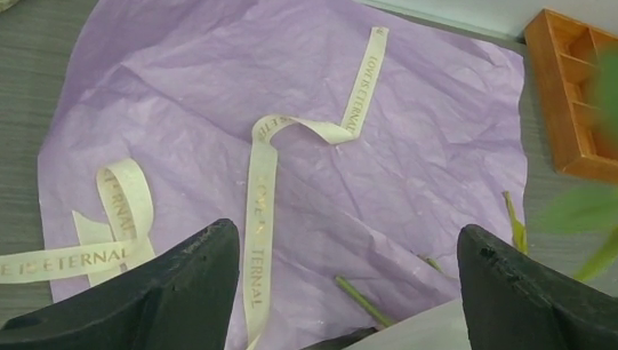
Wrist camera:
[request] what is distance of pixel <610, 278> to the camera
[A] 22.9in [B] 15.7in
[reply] A
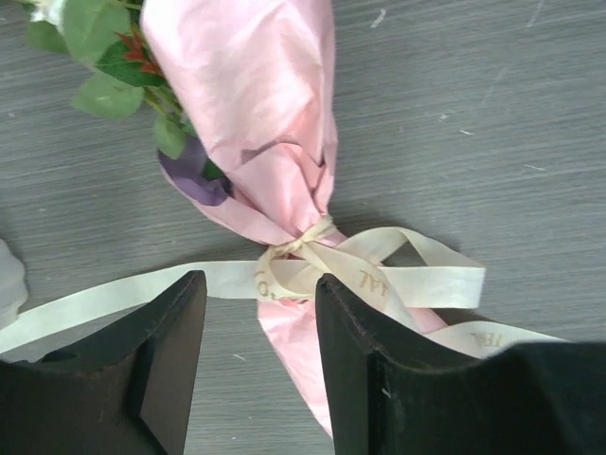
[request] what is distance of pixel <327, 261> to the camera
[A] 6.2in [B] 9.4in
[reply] B
